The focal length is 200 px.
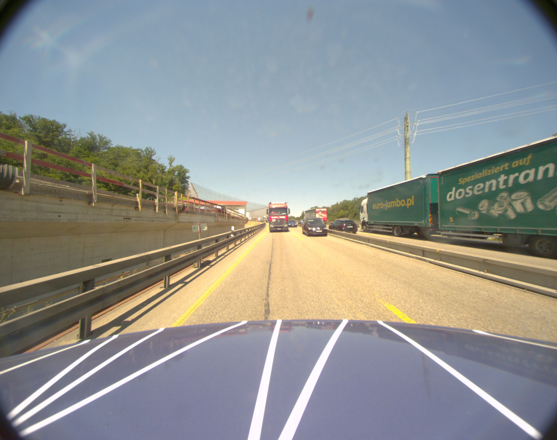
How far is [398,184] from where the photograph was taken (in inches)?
563

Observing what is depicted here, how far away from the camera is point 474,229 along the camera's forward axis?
887 cm

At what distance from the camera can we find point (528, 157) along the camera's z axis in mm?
6896

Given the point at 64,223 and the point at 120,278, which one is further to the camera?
the point at 64,223

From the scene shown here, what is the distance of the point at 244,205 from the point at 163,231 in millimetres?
50979

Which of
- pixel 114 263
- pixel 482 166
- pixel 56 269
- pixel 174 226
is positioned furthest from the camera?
pixel 174 226

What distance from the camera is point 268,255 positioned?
31.1ft

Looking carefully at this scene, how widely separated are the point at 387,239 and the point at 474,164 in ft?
22.2

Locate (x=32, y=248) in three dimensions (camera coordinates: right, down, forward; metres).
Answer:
(-8.68, 0.94, 6.88)

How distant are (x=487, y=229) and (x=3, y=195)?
54.0 ft

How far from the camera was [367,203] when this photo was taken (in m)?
19.7

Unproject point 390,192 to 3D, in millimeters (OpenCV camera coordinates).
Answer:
(8727, -2325, 15384)

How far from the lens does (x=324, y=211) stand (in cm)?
4321

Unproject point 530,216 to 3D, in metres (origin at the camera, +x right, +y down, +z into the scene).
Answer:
(8.83, -0.20, 6.88)

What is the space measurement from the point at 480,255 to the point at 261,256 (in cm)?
928

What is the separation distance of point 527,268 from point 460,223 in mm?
3946

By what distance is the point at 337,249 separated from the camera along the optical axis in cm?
1052

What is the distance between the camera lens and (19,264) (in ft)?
21.4

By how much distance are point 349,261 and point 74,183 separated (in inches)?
4348

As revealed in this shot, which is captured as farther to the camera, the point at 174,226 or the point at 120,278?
the point at 174,226

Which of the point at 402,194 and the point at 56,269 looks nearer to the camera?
the point at 56,269

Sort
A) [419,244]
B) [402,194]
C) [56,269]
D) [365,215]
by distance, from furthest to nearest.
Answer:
[365,215] > [402,194] > [419,244] > [56,269]

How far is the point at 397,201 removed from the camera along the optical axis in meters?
14.6
